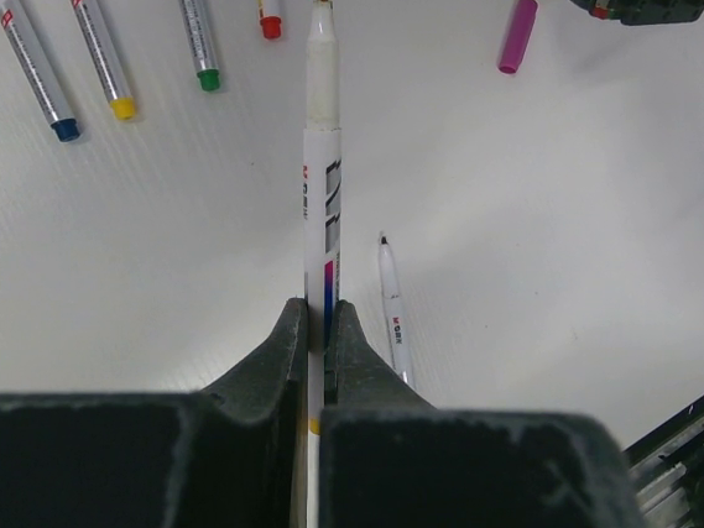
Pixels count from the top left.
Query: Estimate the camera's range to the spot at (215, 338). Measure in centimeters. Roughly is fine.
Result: around 24cm
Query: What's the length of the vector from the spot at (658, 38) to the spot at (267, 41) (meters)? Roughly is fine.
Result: around 0.26m
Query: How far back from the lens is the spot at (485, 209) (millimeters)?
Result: around 287mm
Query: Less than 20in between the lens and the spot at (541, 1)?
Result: yes
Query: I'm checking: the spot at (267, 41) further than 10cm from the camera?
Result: yes
